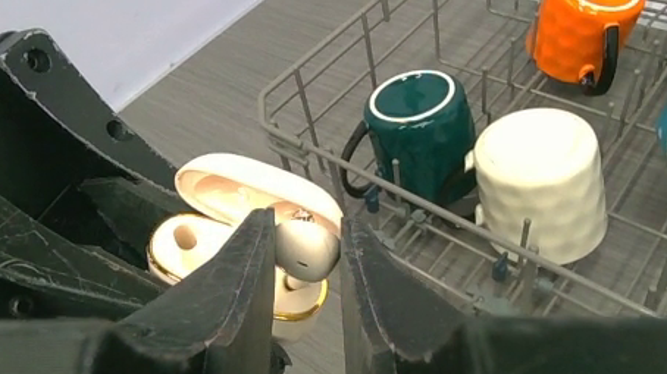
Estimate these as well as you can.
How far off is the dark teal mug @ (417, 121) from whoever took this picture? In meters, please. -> Approximately 0.427 m.
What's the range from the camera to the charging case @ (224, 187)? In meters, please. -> Its depth is about 0.168 m.
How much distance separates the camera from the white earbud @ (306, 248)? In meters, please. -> It's roughly 0.144 m from the lens.
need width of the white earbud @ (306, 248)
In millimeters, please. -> That'd be about 17 mm.
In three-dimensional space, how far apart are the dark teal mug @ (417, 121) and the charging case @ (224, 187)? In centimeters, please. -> Just about 28.1 cm.
